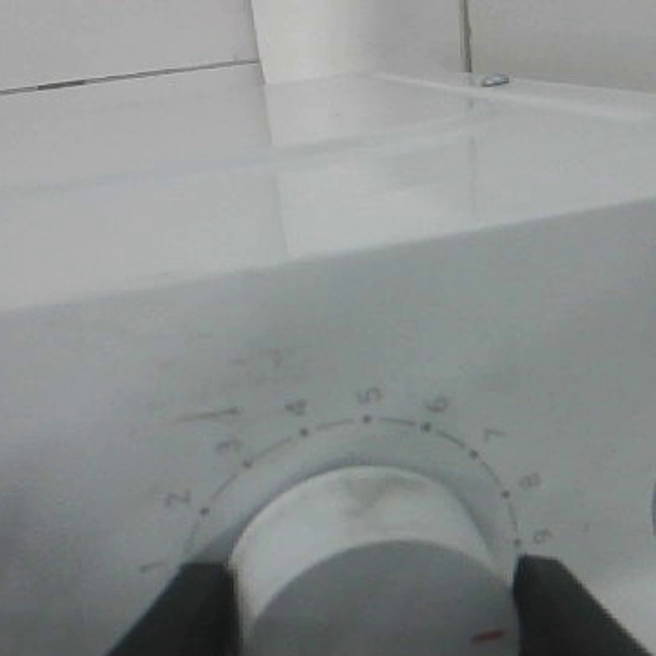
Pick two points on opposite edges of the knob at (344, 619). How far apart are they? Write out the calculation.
Real span ≈ 3.3 cm
Opposite edges: (239, 625), (512, 610)
Apparent span = sqrt((512 - 239)^2 + (625 - 610)^2) = 273 px
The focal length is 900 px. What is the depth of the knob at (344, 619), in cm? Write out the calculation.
Distance = focal length * real span / apparent span = 900 * 3.3 / 273 = 10.9 cm
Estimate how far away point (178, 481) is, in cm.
11.3
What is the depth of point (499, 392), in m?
0.12
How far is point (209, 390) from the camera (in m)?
0.11
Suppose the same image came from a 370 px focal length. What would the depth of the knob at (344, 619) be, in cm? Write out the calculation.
Distance = focal length * real span / apparent span = 370 * 3.3 / 273 = 4.5 cm
